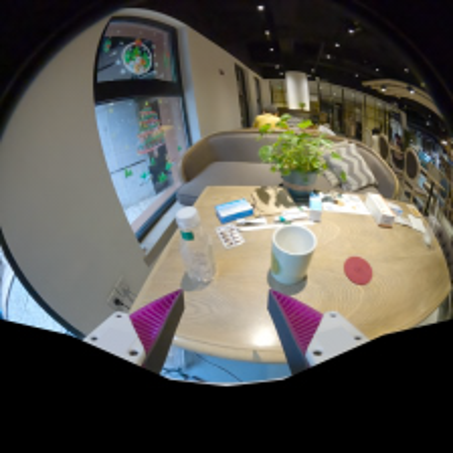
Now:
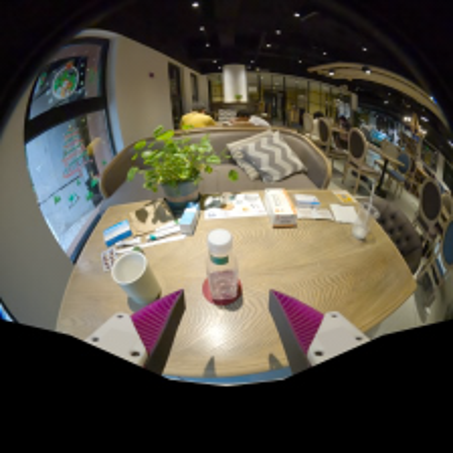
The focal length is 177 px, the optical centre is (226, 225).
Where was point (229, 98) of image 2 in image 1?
[293, 105]
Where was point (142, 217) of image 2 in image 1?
[264, 199]
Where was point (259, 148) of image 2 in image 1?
[340, 157]
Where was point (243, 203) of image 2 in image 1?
[350, 202]
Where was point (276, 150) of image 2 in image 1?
[353, 161]
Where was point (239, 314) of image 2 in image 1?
[374, 292]
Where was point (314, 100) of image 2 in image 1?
[369, 115]
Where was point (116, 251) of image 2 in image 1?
[237, 228]
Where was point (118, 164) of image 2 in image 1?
[199, 151]
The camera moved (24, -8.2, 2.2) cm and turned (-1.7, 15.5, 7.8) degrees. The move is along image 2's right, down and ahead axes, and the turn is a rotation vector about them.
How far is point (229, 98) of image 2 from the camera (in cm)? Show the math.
In image 1: (293, 105)
Lens distortion: too large to triangulate
Depth by eye ≈ 406.7 cm
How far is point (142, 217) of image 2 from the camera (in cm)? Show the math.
In image 1: (264, 199)
Lens distortion: too large to triangulate
Depth by eye ≈ 55.2 cm
